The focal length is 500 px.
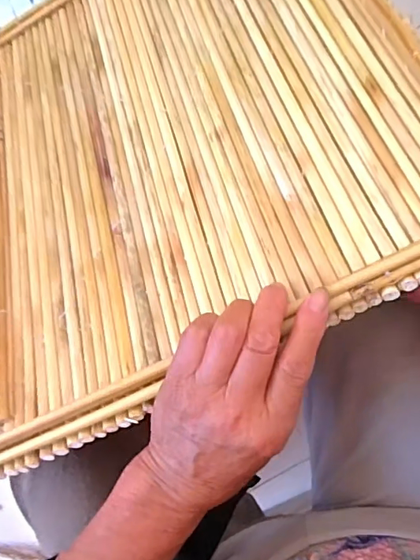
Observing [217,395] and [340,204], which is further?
[340,204]

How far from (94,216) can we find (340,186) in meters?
0.192

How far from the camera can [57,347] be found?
359 mm

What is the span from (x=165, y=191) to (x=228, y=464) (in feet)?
0.683

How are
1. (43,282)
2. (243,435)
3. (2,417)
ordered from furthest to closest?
(43,282) > (2,417) > (243,435)

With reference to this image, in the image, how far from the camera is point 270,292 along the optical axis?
0.272 meters

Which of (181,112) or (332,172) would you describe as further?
(181,112)

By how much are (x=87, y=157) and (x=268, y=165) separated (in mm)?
168

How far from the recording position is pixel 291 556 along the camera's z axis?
12.00 inches

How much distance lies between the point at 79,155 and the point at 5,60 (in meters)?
0.187

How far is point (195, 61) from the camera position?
1.430 ft

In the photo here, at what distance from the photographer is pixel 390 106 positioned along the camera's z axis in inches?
12.78

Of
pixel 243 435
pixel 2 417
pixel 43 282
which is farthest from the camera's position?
pixel 43 282

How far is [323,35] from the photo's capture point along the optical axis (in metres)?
0.382

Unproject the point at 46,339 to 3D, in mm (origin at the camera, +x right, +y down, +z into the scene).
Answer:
(-111, 44, 368)

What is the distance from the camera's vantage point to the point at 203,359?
10.26 inches

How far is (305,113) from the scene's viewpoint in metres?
0.357

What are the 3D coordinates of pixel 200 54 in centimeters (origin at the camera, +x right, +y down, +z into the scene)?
(-0.4, -18.0, 43.7)

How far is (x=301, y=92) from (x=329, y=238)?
12.6 centimetres

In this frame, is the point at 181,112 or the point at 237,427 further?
the point at 181,112

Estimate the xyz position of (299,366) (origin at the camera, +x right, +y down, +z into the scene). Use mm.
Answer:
(48, 46, 255)

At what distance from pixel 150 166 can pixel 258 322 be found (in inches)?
7.61

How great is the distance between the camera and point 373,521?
0.311m
